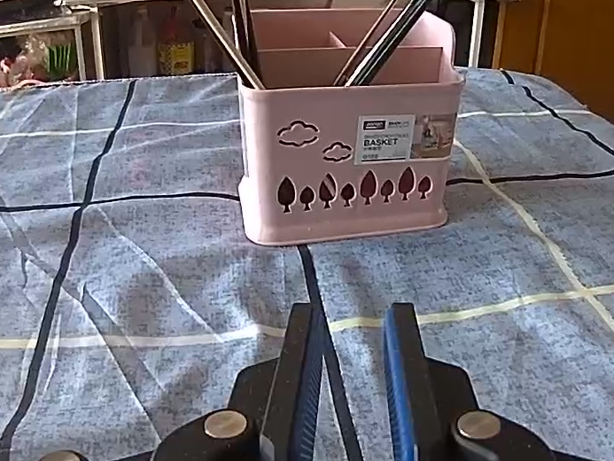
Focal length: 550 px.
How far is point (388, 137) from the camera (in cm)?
35.6
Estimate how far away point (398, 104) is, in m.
0.345
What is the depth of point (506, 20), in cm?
154.0
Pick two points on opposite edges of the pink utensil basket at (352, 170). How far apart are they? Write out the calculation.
Physical span ≈ 17.3 cm
Opposite edges: (350, 9), (350, 238)
Apparent span = 238 - 9 = 229 px
